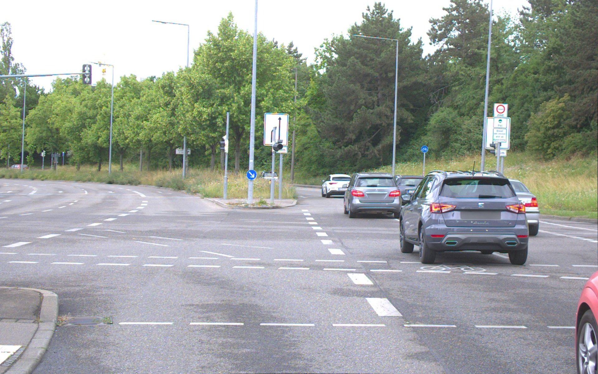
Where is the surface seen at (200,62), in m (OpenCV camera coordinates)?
(-6.53, -8.12, 72.20)

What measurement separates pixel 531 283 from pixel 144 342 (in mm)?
6948

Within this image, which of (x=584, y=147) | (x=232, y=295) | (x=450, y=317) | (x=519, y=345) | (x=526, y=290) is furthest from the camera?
(x=584, y=147)

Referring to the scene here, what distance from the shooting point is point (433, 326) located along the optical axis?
34.0ft

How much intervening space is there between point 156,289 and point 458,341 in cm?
482

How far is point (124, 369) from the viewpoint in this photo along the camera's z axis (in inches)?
317

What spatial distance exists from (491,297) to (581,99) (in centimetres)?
6240

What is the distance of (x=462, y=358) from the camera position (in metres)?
8.67

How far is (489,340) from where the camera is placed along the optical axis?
9.54 meters

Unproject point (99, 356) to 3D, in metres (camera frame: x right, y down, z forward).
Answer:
(-1.59, 1.38, 8.57)

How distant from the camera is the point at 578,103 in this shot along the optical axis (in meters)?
69.8

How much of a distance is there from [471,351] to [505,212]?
7606 mm

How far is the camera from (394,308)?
11.6m

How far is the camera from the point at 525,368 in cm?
825

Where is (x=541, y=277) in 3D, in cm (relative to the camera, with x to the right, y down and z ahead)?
(354, 136, 1545)

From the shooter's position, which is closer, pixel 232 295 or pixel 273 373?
pixel 273 373

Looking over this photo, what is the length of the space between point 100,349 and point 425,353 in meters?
2.70

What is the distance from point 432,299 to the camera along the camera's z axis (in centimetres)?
1244

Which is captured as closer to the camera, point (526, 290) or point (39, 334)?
point (39, 334)

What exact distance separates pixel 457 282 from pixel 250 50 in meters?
48.5

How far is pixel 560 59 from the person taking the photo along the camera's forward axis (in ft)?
250

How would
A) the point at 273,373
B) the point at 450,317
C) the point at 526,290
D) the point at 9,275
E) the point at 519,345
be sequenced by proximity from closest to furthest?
the point at 273,373, the point at 519,345, the point at 450,317, the point at 526,290, the point at 9,275

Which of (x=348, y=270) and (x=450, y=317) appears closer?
(x=450, y=317)
